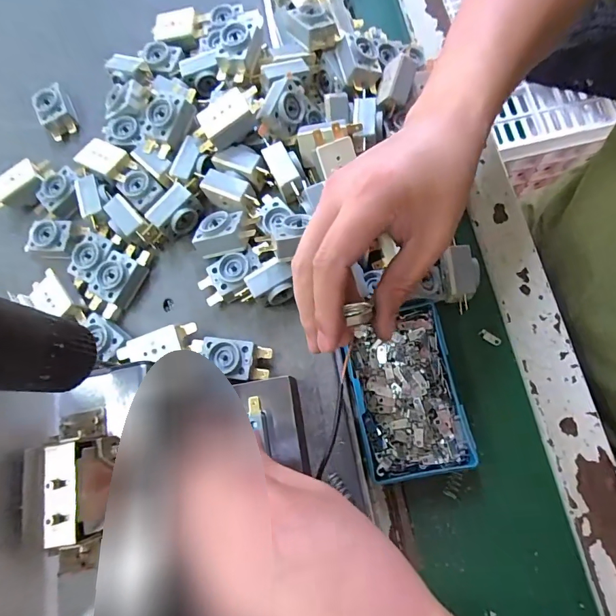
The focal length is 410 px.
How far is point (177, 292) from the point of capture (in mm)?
321

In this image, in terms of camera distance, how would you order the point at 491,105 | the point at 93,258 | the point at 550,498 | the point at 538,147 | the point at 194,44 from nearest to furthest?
the point at 491,105, the point at 550,498, the point at 93,258, the point at 194,44, the point at 538,147

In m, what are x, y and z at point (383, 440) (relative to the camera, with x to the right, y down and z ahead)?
(0.053, 0.093, 0.286)

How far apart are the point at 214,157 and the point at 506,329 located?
10.17 inches

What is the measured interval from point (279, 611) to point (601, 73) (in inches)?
28.23

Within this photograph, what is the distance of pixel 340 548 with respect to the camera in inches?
6.22

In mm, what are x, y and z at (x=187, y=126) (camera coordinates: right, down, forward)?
(-95, -144, 322)

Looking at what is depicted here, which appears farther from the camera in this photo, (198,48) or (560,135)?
(560,135)

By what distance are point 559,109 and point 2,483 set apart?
2.390 ft

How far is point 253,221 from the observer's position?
0.30 metres

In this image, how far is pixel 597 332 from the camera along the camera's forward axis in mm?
302

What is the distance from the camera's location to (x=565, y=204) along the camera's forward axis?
1.197ft

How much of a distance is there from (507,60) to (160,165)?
0.812 feet

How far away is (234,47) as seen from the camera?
31.3cm

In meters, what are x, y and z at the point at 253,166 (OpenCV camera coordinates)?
(-0.041, -0.107, 0.308)

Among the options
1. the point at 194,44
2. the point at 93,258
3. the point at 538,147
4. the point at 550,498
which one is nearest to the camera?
the point at 550,498

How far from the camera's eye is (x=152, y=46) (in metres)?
0.35

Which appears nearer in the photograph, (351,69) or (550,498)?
(550,498)

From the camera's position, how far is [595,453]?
0.27 m

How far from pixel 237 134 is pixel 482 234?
207mm

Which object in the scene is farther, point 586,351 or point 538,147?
point 538,147

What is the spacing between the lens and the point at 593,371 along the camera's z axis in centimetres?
31.6

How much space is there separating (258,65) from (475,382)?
29.9cm
